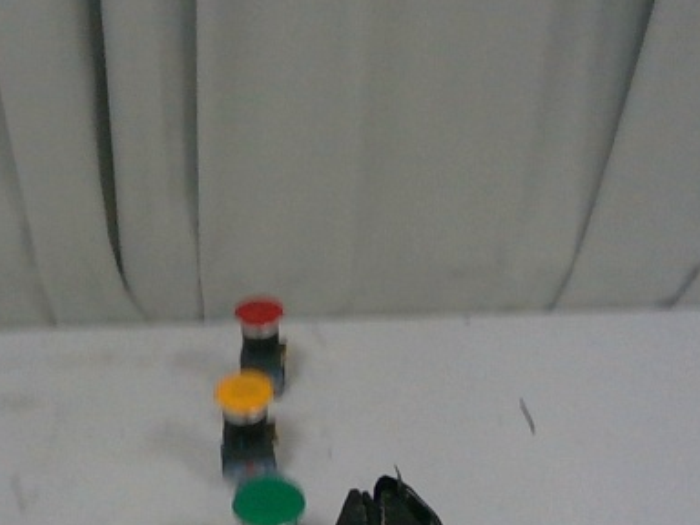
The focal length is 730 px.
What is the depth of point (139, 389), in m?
0.616
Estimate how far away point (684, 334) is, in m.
0.669
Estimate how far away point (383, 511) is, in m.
0.092
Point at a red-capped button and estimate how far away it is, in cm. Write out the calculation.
Pixel: (256, 312)
Edges: (236, 311), (283, 311)
Span in the image = 283 - 236 = 47 px
True span ≈ 3.7 cm
Distance = focal length * true span / span in the image = 730 * 3.7 / 47 = 57.5 cm
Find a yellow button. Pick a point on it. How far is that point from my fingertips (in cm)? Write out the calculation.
Where the fingertips would meet: pixel (340, 504), depth ≈ 10.0 cm
Yellow button: pixel (243, 394), depth ≈ 47.2 cm
Forward = object depth - fingertip depth = 47.2 - 10.0 = 37.2 cm
Right of the fingertips ≈ -3.4 cm
Down from the fingertips ≈ 1.2 cm
Straight-line distance = sqrt(forward^2 + right^2 + down^2) = sqrt(37.2^2 + (-3.4)^2 + 1.2^2) = 37.4 cm
